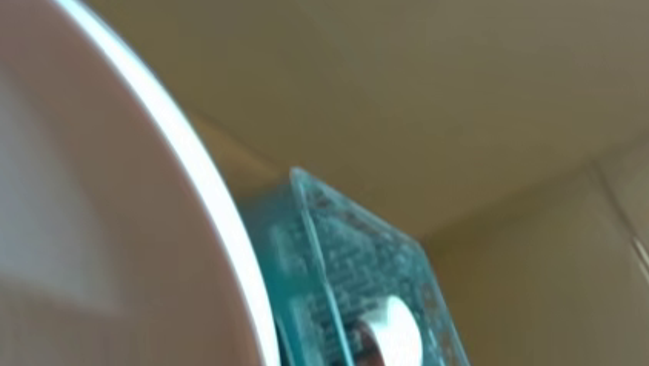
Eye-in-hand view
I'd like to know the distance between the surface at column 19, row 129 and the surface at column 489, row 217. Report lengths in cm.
roughly 121.1 centimetres
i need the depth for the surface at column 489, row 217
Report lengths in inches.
About 48.1 inches from the camera.
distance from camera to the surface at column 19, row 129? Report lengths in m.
About 0.103 metres from the camera.
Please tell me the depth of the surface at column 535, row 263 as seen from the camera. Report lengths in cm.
That's 113.1 centimetres.
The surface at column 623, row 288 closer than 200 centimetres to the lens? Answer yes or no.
Yes
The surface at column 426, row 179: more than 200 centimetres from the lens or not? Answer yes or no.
No
